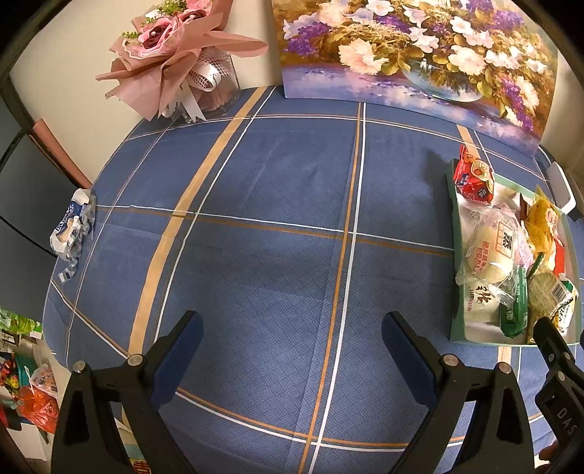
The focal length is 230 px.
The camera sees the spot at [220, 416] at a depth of 0.169 metres.
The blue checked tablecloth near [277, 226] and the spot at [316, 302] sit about 0.096 metres from each other.
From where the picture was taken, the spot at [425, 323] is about 0.182 metres away.
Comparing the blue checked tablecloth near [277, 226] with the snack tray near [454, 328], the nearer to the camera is the snack tray.
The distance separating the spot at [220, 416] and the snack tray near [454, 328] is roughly 0.244 metres.
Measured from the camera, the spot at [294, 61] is 0.309 metres away.
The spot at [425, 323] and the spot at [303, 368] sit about 0.125 metres from each other.
